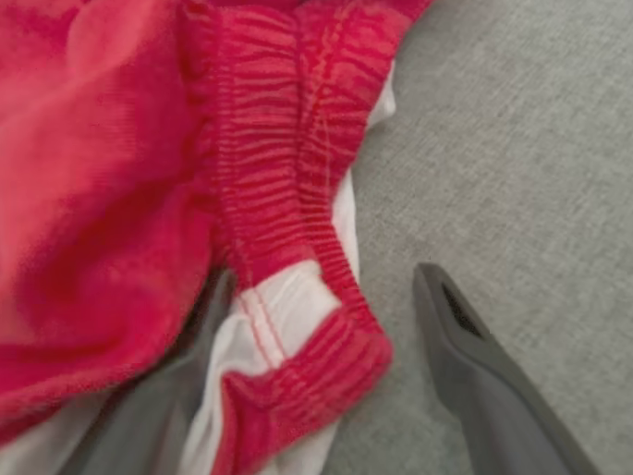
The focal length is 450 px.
Guess how far point x=91, y=131 is from the lens.
[A] 1.7 cm
[B] 0.8 cm
[C] 3.6 cm
[D] 7.6 cm
D
Guess how far point x=527, y=384 is from the lens.
[A] 7.1 cm
[B] 3.4 cm
[C] 15.0 cm
A
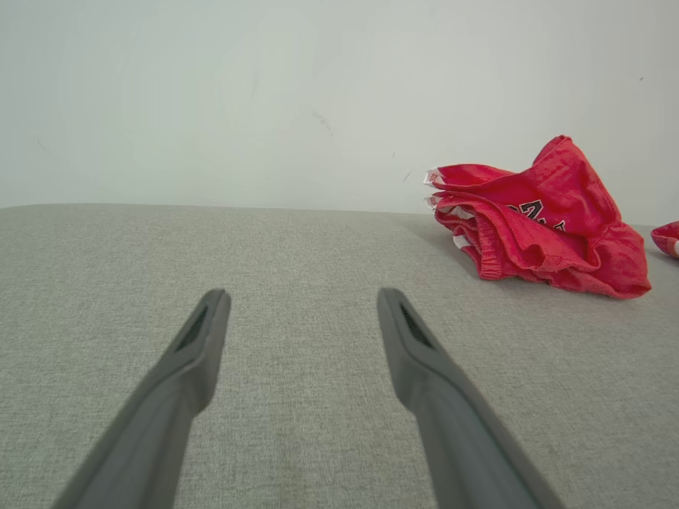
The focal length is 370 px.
Guess how far point x=672, y=442 is from the lens.
[A] 12.0 cm
[B] 23.4 cm
[C] 6.1 cm
[D] 45.6 cm
B
Guess how far point x=264, y=257 is from the lens.
[A] 313.6 cm
[B] 148.5 cm
[C] 33.3 cm
[D] 70.4 cm
C
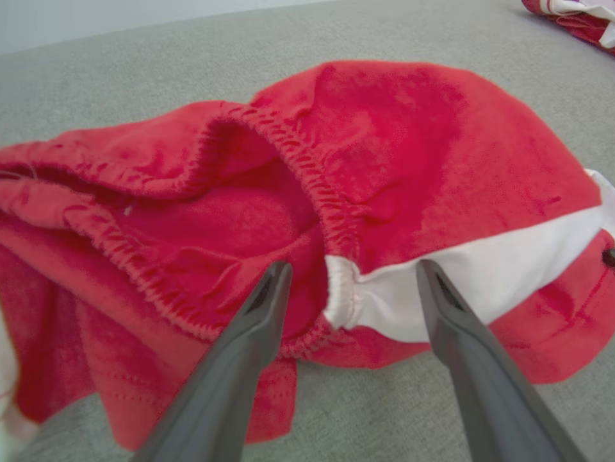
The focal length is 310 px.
Guess how far the garment at x=416, y=129 is from the lens.
[A] 18.0 cm
[B] 11.7 cm
[C] 42.4 cm
[D] 27.6 cm
B
Guess how far point x=426, y=161 is from the lens.
[A] 6.4 cm
[B] 20.9 cm
[C] 11.5 cm
C
